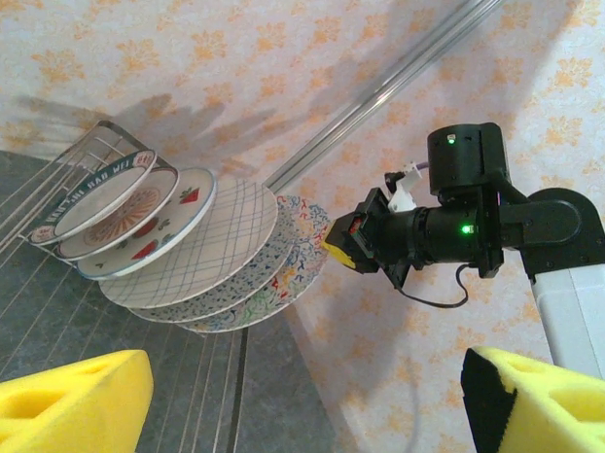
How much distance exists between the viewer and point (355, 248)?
0.409 m

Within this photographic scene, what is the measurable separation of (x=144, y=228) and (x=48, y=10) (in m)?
0.259

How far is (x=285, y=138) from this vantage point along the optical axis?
0.787 metres

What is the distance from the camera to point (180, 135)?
0.654 m

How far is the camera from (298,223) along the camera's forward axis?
520 millimetres

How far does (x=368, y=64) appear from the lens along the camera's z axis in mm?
703

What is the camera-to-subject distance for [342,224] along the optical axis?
0.447 meters

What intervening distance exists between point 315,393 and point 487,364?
2.304 ft

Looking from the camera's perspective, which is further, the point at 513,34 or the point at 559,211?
the point at 513,34

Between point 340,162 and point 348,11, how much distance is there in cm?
30.6

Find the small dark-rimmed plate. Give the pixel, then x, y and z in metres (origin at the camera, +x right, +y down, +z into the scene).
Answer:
(91, 191), at (-0.289, -0.047, 0.520)

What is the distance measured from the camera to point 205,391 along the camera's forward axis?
545mm

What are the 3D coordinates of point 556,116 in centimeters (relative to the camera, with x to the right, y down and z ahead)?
(40.5, -17.6, 60.5)

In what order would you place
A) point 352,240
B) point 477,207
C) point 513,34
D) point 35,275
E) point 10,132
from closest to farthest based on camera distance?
1. point 477,207
2. point 352,240
3. point 35,275
4. point 10,132
5. point 513,34

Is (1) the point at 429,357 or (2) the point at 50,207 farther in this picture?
(1) the point at 429,357

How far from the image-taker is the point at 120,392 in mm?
82

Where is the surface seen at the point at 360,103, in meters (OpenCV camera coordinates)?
(0.117, -0.249, 0.774)

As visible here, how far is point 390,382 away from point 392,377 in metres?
0.011
